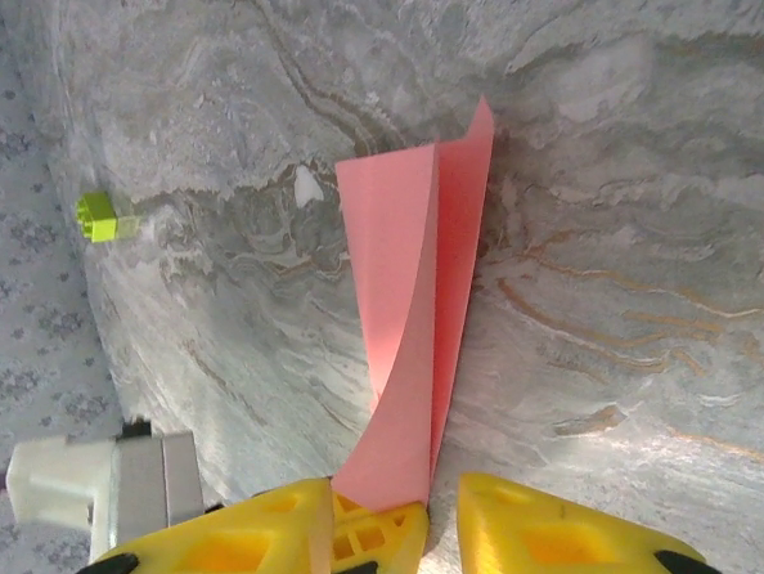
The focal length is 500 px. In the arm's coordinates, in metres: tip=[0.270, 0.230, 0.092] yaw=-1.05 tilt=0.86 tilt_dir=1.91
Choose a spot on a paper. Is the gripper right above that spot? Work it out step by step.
Paper: at (412, 202)
Going straight down, the gripper lands at: (598, 377)
Gap right in the picture: about -0.065 m
Gap up in the picture: about 0.045 m
Picture right, in the arm's axes = (cos(yaw), sin(yaw)) = (cos(-1.05), sin(-1.05)) = (0.498, -0.867)
Picture up, in the arm's axes = (-sin(yaw), cos(yaw)) = (0.867, 0.498)
Move = gap right * picture right + gap up * picture up = -0.065 * (0.498, -0.867) + 0.045 * (0.867, 0.498) = (0.007, 0.079) m
Goal = tip + move = (0.270, 0.230) + (0.007, 0.079) = (0.277, 0.309) m
Length of the move = sqrt(0.007^2 + 0.079^2) = 0.079 m
Lined up (within 0.02 m)? 0.079 >= 0.02, so no
